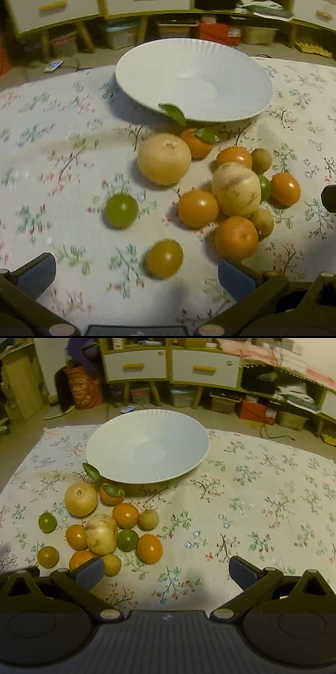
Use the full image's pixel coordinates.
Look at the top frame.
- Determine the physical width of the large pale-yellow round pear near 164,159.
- It's about 5.2 cm across.
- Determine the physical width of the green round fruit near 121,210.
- It's about 3.1 cm across.
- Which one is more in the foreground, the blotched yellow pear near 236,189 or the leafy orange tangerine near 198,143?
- The blotched yellow pear is the nearer one.
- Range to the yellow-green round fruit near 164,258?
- It's about 19.6 cm away.
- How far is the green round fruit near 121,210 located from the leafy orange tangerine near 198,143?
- Best guess: 10.8 cm.
